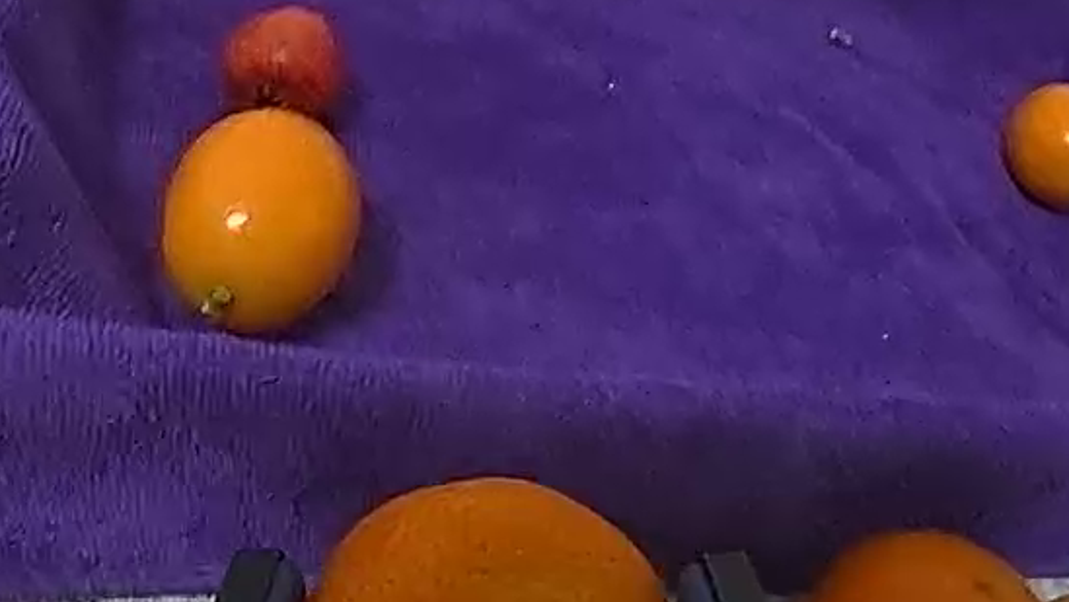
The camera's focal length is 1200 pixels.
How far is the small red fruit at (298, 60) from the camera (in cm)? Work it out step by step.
True size ≈ 2.3 cm
Endpoints: (223, 50), (343, 67)
Size in the image = √((343 - 223)² + (67 - 50)²) = 121 px
Depth = focal length × true size / size in the image = 1200 × 2.3 / 121 = 22.8 cm
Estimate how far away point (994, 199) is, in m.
0.293
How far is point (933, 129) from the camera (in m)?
0.310
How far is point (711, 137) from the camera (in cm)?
27.2
